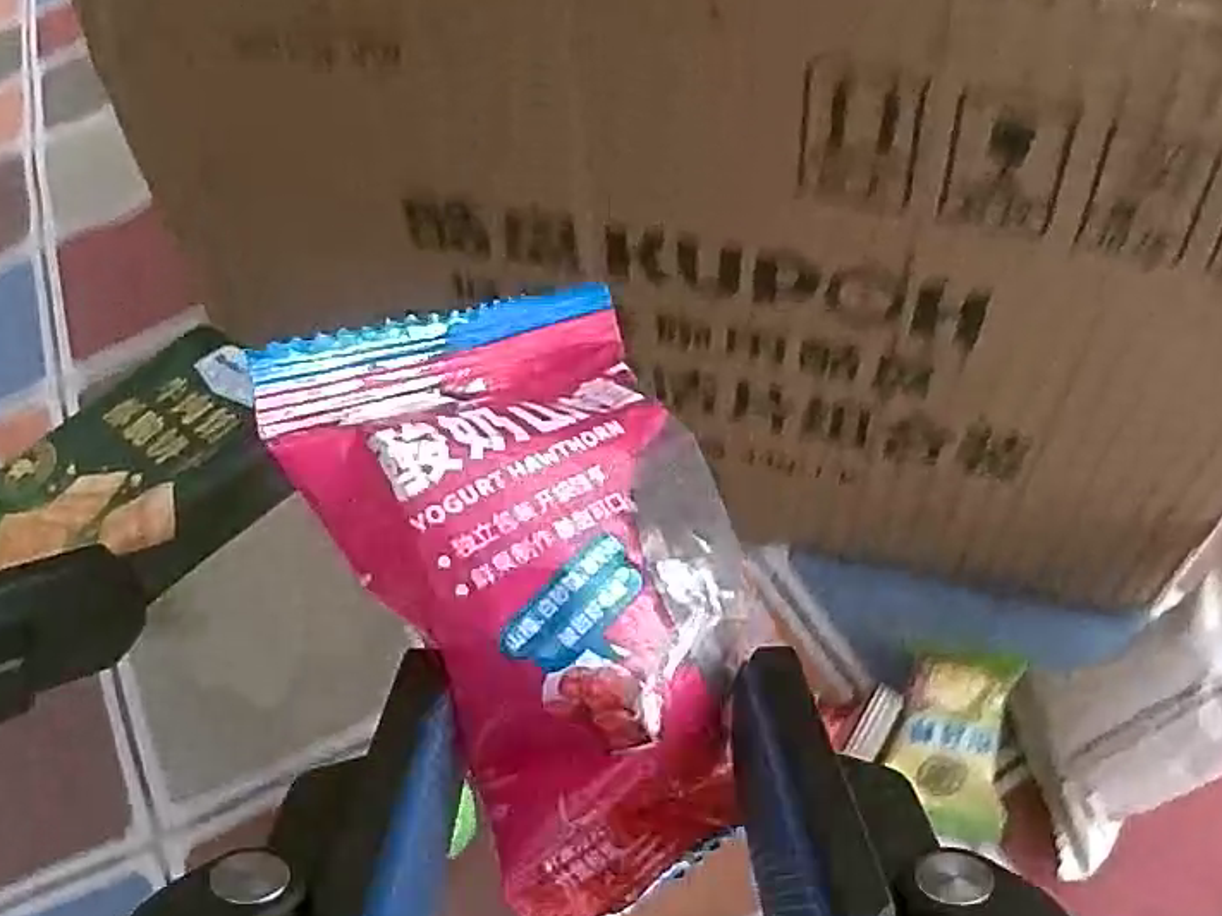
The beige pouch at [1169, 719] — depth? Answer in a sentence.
The image puts the beige pouch at [1169, 719] at a depth of 16.7 cm.
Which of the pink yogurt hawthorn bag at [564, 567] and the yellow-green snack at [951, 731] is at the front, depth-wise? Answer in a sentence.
In this photo, of the pink yogurt hawthorn bag at [564, 567] and the yellow-green snack at [951, 731], the one closer to the camera is the pink yogurt hawthorn bag.
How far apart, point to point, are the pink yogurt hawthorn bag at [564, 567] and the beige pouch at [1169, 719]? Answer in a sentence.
A string stretched from the pink yogurt hawthorn bag at [564, 567] to the beige pouch at [1169, 719] would measure 13.1 cm.
